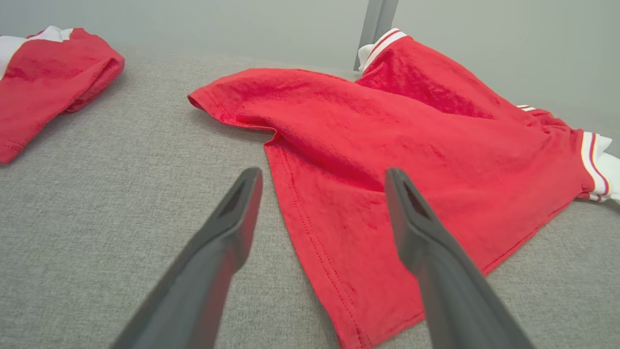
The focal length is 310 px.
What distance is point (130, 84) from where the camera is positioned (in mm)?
334

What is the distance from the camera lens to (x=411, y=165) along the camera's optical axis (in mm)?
256

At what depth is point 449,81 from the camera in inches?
14.17

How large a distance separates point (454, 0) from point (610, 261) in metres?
0.67

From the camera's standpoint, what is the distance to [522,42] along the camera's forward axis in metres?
0.76

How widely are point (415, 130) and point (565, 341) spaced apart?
0.18m

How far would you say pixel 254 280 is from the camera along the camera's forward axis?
0.19 m

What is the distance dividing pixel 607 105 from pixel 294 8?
0.96 meters

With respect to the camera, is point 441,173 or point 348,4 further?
point 348,4

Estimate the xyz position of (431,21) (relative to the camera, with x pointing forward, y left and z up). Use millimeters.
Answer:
(730, -295, 371)

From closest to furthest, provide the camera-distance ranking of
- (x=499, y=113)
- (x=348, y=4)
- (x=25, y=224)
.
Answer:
(x=25, y=224) → (x=499, y=113) → (x=348, y=4)

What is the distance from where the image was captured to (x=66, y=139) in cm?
25.3

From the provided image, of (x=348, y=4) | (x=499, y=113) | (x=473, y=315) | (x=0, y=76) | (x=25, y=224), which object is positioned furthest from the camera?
(x=348, y=4)

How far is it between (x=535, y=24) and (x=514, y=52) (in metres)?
0.08

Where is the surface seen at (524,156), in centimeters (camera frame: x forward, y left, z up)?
(29.9, -21.1, 1.8)

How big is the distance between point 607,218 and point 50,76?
540mm

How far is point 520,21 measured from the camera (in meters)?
0.73

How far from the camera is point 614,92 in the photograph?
85.4cm

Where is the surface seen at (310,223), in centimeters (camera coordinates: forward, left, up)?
(22.3, 0.0, -3.5)

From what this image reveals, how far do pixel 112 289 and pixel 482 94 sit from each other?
1.360ft

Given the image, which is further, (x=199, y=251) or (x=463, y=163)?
(x=463, y=163)

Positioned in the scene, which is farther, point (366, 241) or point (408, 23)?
point (408, 23)

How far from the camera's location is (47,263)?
0.18 metres
